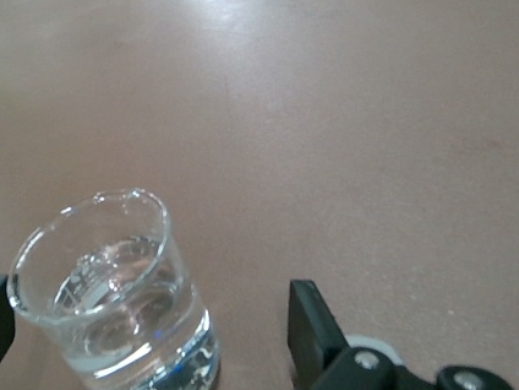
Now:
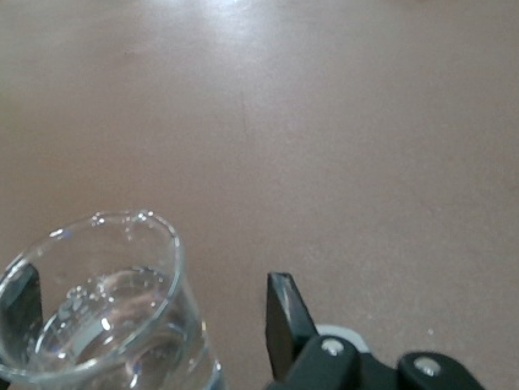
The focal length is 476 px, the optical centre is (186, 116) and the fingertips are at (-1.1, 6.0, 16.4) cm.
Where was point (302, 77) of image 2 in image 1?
[281, 59]
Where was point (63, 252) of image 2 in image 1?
[71, 226]
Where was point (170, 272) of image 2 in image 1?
[160, 237]
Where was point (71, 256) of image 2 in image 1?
[78, 230]
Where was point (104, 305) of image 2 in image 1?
[109, 271]
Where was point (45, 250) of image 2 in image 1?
[57, 225]
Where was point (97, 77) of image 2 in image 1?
[89, 67]
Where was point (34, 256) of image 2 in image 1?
[49, 231]
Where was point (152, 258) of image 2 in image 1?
[146, 227]
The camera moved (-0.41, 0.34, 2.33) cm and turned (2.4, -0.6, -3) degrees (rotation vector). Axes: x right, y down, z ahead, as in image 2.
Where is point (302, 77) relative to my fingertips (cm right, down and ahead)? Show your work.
Match in image 1: (281, 59)
Lens distortion: small
Corrected for the turn = (281, 59) rotated by (-2.4, 0.6, 3) degrees = (288, 84)
Parallax in x = 288 - 302 = -14 px
Pixels from centre = 288 - 186 = 102 px
Depth = (focal length * move right - pixels from centre * move ahead) / parallax = (476 * (-0.41) - 102 * 2.33) / (-14) = (-195.16 - 237.66) / (-14) = -432.82 / (-14) = 30.9 cm
Right of the camera = (x - centre x) * depth / focal length = (302 - 186) * 30.9 / 476 = 7.5 cm
Down from the camera = (y - centre y) * depth / focal length = (77 - 116) * 30.9 / 476 = -2.5 cm
Offset = (right, down, depth) - fingertips = (7.5, -2.5, 30.9) - (-1.1, 6.0, 16.4) = (8.6, -8.5, 14.5) cm
Between the fingers? no
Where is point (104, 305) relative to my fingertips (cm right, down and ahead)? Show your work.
Match in image 1: (109, 271)
Lens distortion: small
Corrected for the turn = (109, 271) rotated by (-2.4, 0.6, 3) degrees = (104, 289)
Parallax in y = 289 - 305 = -16 px
Pixels from centre = 289 - 116 = 173 px
Depth = (focal length * move down - pixels from centre * move ahead) / parallax = (476 * 0.34 - 173 * 2.33) / (-16) = (161.84 - 403.09) / (-16) = -241.25 / (-16) = 15.1 cm
Right of the camera = (x - centre x) * depth / focal length = (104 - 186) * 15.1 / 476 = -2.6 cm
Down from the camera = (y - centre y) * depth / focal length = (305 - 116) * 15.1 / 476 = 6.0 cm
Offset = (right, down, depth) - fingertips = (-2.6, 6.0, 15.1) - (-1.1, 6.0, 16.4) = (-1.5, 0.0, -1.3) cm
Between the fingers? yes
